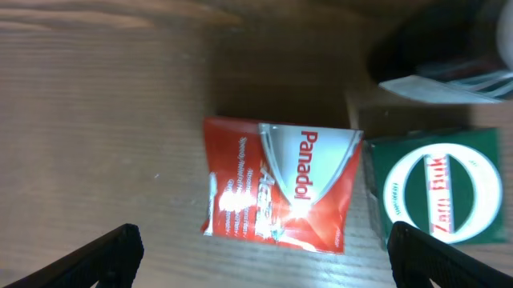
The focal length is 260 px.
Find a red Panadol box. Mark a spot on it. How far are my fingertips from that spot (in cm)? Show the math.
Where the fingertips would meet: pixel (255, 236), depth ≈ 9.5 cm
Red Panadol box: pixel (282, 166), depth ≈ 13.8 cm
Ahead = object depth - fingertip depth = 13.8 - 9.5 = 4.3 cm
Right of the fingertips ≈ 1.4 cm
Down from the fingertips ≈ -2.2 cm
Straight-line distance = √(ahead² + right² + down²) = √(4.3² + 1.4² + (-2.2)²) = 5.0 cm
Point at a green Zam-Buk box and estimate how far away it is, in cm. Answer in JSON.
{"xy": [435, 183], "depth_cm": 13.6}
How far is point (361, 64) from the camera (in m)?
0.154
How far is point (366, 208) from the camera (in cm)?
16.8
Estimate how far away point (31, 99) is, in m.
0.189
